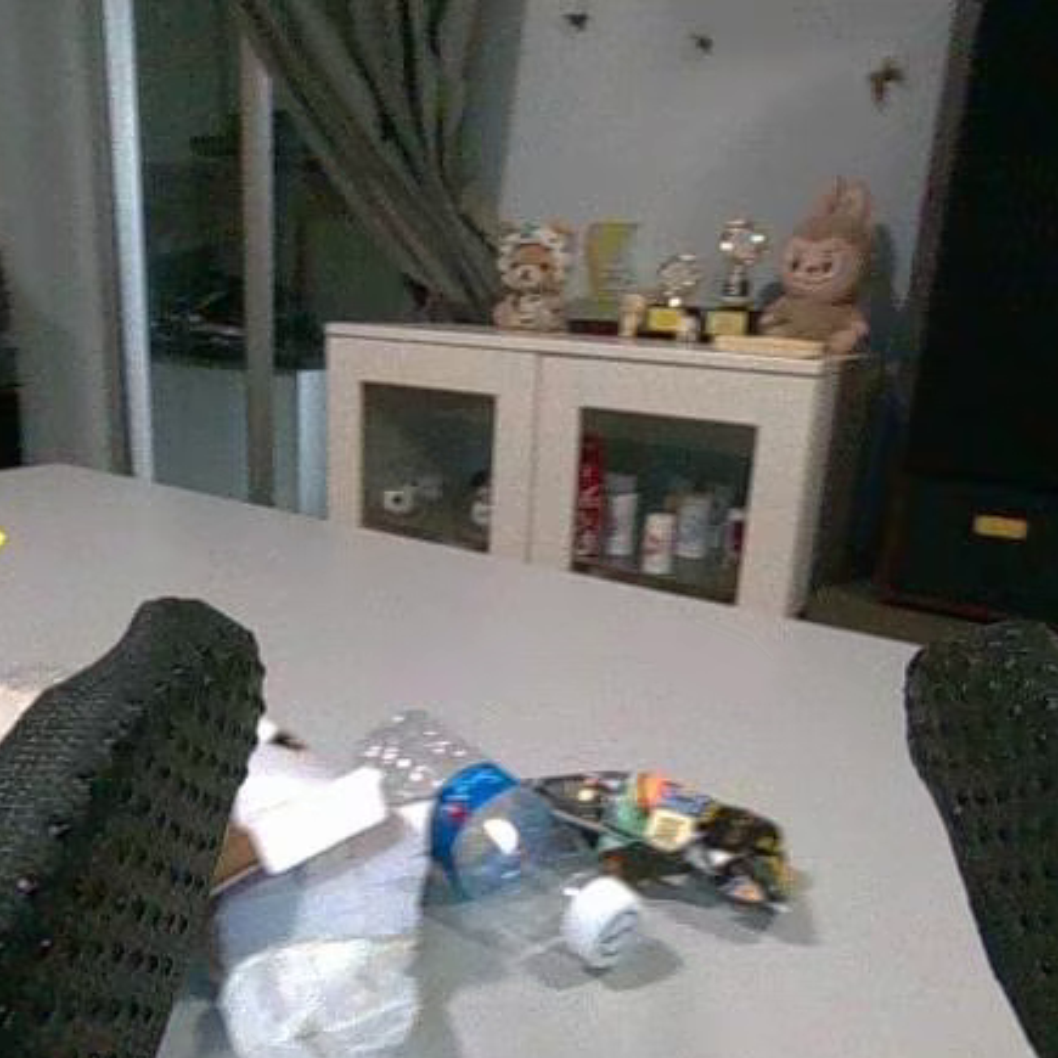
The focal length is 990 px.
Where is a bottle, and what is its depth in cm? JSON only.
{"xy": [507, 857], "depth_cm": 36.8}
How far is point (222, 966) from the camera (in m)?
0.329
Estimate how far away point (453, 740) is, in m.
0.428
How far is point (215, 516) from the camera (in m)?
0.962
